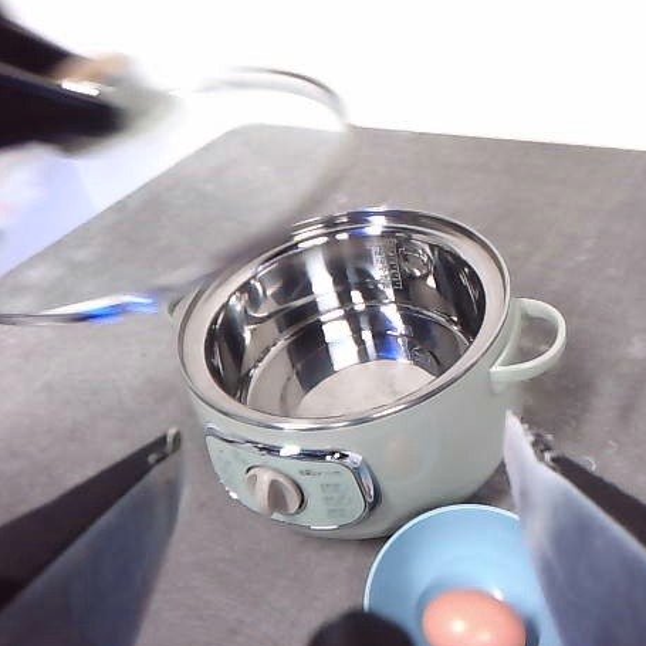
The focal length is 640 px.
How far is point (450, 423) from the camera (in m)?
0.380
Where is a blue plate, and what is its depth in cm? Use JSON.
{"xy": [457, 545], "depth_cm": 39.9}
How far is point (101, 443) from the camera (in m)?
0.569
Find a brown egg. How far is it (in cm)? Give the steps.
Location: (473, 629)
Edges: (422, 627), (524, 627)
Size in pixels = 524 − 422 = 102 px
Actual size ≈ 5.7 cm
Depth = focal length × actual size ÷ size in pixels = 640 × 5.7 ÷ 102 = 35.8 cm
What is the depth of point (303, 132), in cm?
100.1
